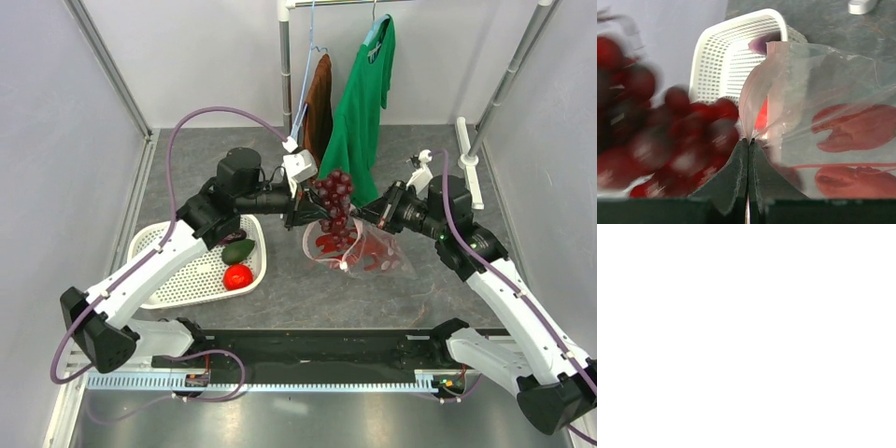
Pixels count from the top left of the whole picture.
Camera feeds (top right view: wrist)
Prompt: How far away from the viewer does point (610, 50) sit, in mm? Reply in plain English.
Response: Point (610, 50) has a depth from the camera of 156 millimeters.

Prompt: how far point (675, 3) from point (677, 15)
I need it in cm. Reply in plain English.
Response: As the crow flies, point (675, 3) to point (677, 15) is 3.2 centimeters.

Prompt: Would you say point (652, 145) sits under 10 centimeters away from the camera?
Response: no

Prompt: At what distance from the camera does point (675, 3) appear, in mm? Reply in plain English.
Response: Point (675, 3) sits 766 millimeters from the camera.

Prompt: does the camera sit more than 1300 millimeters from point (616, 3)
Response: no

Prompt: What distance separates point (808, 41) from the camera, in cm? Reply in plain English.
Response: In this image, the depth of point (808, 41) is roughly 50.2 centimeters.

